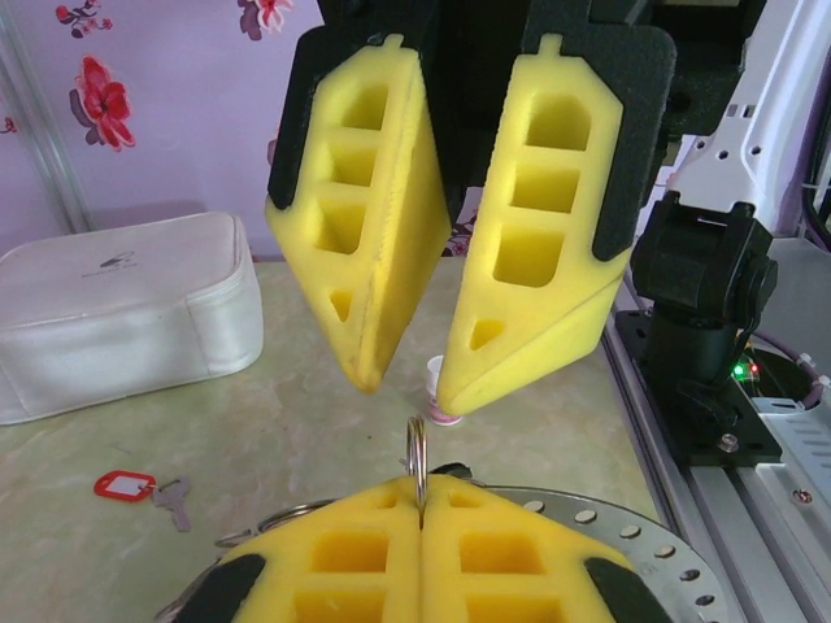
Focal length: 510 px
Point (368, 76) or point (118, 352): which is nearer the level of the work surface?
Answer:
point (118, 352)
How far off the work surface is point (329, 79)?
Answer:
about 27.3 cm
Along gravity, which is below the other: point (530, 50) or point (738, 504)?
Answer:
point (738, 504)
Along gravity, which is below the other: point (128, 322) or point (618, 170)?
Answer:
point (128, 322)
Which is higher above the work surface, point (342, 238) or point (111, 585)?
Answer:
point (342, 238)
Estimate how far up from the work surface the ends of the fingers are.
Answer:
about 20.8 cm
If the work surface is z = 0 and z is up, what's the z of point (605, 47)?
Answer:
about 27.5 cm
